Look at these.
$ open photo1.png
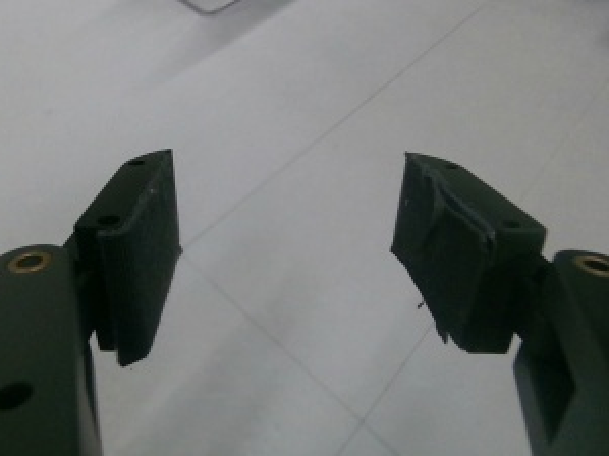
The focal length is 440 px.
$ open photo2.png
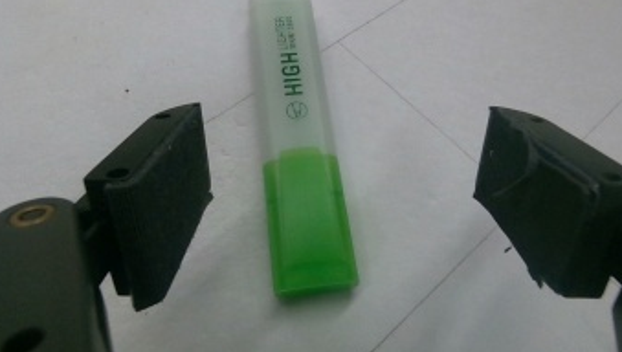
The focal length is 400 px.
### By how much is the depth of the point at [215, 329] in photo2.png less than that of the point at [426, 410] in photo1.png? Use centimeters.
4.7 centimetres.

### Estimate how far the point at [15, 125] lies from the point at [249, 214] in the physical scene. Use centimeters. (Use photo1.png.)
11.8 centimetres.

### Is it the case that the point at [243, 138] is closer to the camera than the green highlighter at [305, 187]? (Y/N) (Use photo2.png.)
N.

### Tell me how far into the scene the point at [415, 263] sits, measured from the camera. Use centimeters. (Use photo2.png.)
12.3 centimetres.

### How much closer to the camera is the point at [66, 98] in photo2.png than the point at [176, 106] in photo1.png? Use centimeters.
6.8 centimetres.

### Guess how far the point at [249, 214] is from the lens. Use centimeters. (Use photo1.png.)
19.1 centimetres.

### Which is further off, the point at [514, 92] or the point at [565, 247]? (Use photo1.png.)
The point at [514, 92].

